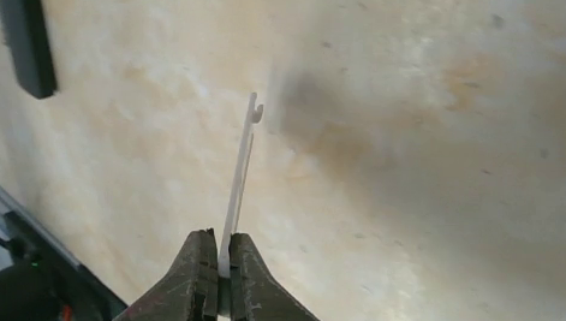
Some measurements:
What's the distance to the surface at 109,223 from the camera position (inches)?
~13 inches
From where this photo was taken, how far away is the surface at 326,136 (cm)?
~16 centimetres
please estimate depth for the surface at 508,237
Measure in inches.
~5 inches
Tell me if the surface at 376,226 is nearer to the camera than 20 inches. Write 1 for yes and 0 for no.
1
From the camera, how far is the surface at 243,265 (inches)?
~4 inches
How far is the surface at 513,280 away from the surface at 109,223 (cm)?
~25 centimetres
